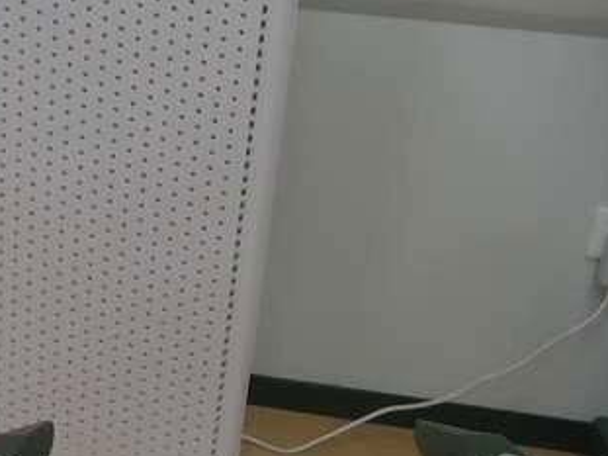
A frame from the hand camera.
Operator: Could you estimate how far the surface at [69, 42] is from the camera? Measure in millimetres.
Robot: 749 millimetres
Operator: What's the z-distance of the surface at [2, 310] from the camera? Measure in millimetres.
Robot: 820 millimetres
Operator: Estimate the distance between the camera and the surface at [161, 45]. Measure in millimetres.
Robot: 751 millimetres
Operator: The surface at [69, 0] from the surface at [2, 310], distance? Measure in millimetres.
Robot: 342 millimetres
